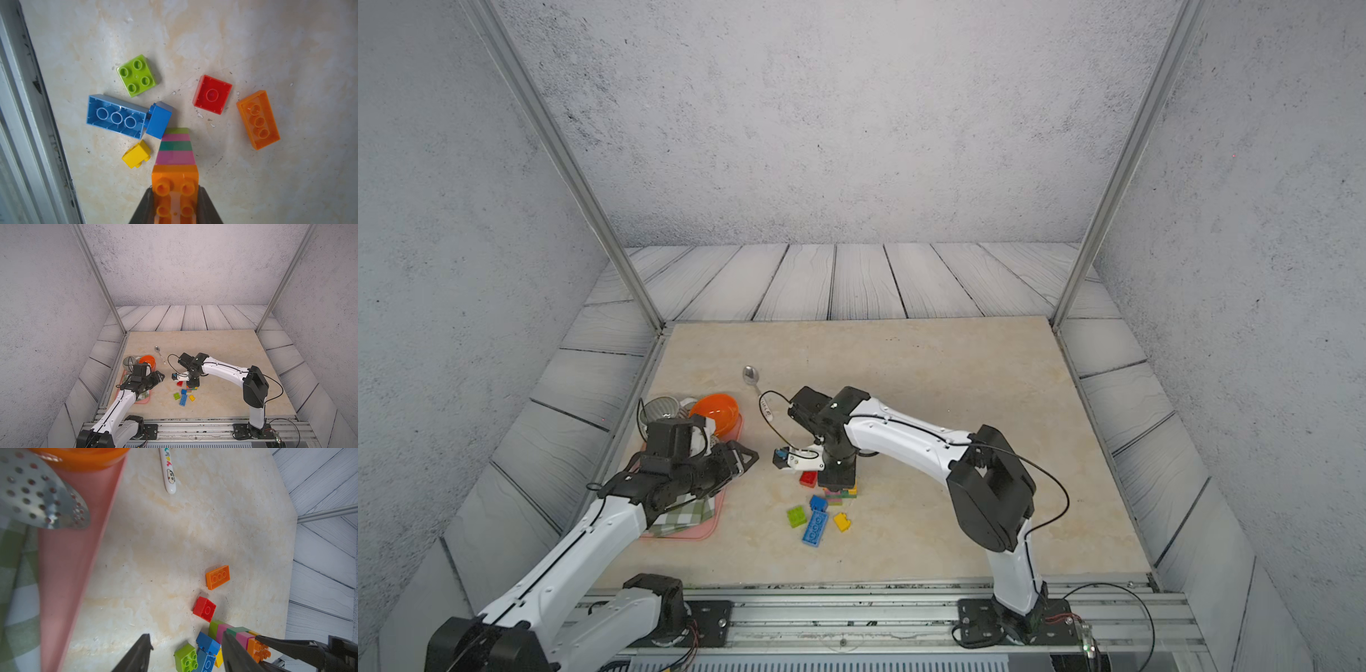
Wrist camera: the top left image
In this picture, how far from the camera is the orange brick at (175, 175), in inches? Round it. Depth: 3 in.
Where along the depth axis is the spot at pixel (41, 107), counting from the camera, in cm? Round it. Close to 17 cm.
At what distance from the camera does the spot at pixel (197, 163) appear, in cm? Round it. That's 18 cm.
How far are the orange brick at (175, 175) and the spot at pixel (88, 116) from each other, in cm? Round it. Best guess: 12 cm.
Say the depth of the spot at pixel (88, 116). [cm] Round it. Somewhere near 14 cm.
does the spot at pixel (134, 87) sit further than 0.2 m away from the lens No
